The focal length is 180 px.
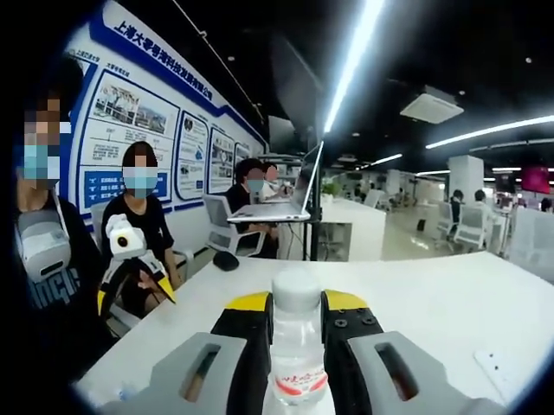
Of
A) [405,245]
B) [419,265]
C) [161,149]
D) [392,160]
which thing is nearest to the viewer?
[419,265]

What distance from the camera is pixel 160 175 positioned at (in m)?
1.474

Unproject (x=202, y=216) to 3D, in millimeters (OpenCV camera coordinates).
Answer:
(-1323, 85, 2382)

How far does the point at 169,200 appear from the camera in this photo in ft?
5.408

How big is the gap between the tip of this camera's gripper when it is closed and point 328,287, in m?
0.320

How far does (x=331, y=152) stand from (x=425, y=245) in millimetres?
3294

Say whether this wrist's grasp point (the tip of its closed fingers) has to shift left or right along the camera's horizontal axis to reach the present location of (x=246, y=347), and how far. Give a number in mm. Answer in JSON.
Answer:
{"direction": "left", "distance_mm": 30}

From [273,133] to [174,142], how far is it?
118.2 cm

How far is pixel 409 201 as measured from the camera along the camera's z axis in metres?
4.466

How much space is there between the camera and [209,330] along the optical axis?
0.235 meters

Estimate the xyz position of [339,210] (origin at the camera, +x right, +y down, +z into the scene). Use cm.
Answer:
(47.0, -0.1, 192.2)

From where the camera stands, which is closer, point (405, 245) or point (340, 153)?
point (405, 245)

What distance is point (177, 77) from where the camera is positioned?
130.0 centimetres

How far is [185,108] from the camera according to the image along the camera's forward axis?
164.9 centimetres

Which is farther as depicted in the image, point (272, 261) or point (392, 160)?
point (392, 160)

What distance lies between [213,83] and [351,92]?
232.1 cm

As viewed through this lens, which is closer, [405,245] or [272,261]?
[272,261]

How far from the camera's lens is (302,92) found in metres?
0.535

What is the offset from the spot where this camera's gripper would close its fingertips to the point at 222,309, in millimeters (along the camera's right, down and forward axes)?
(-156, 140, 173)

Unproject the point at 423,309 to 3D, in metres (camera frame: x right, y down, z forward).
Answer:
(0.272, 0.212, 0.276)

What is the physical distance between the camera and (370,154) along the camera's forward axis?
4.539 m

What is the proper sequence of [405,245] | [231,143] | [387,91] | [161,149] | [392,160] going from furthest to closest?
1. [392,160]
2. [231,143]
3. [405,245]
4. [387,91]
5. [161,149]

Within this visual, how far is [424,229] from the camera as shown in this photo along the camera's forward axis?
11.690 feet

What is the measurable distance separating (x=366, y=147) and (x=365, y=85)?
2.360m

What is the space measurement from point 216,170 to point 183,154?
35.60 inches

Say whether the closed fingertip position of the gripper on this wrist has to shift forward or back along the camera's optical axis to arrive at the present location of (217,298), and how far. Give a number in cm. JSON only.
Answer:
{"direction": "forward", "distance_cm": 20.8}

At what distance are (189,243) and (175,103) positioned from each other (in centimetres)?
171.6
